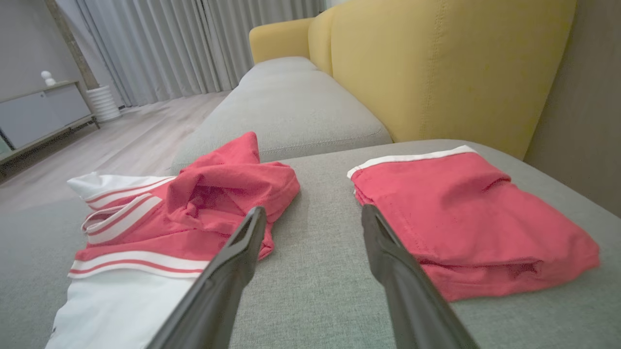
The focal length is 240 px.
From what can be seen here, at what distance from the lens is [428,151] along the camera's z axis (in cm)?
38.7

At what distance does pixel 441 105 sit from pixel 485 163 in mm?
289

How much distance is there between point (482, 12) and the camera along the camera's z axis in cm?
39.3

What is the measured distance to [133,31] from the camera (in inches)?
111.92

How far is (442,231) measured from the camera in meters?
0.184

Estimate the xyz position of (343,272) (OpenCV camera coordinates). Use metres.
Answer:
(0.027, 0.064, 0.195)

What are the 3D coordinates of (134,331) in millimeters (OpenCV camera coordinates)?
(-130, 101, 170)

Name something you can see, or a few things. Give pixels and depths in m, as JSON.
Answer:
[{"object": "jersey", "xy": [219, 204], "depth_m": 0.233}]

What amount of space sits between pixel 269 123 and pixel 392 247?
0.587m

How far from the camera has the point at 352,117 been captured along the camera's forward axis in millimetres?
613

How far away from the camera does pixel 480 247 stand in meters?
0.174

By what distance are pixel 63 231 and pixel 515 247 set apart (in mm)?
480

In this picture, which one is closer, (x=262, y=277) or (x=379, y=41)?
(x=262, y=277)

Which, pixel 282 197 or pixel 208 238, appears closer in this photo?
pixel 208 238

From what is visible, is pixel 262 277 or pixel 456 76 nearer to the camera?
pixel 262 277

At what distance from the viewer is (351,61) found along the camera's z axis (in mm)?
943

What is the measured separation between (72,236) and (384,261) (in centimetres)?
37.0

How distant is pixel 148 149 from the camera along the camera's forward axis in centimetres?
167.6
